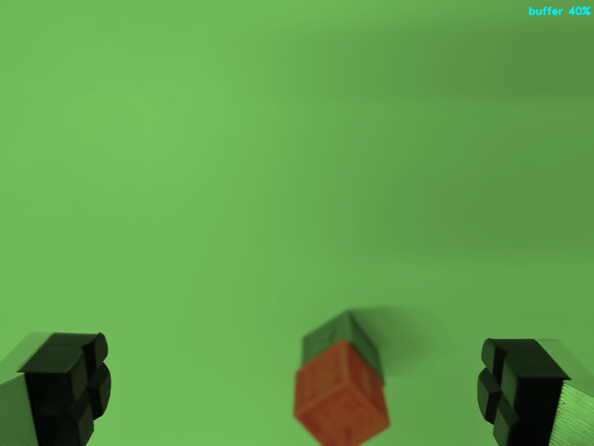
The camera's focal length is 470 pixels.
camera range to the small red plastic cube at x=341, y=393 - 35.1 centimeters.
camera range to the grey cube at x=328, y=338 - 42.6 centimeters.
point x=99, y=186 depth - 41.4 centimeters.
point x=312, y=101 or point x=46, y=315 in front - Point x=312, y=101.
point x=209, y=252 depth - 43.1 centimeters.
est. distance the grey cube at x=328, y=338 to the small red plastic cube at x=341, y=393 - 7.9 centimeters.
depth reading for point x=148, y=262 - 43.6 centimeters.
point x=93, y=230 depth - 42.7 centimeters.
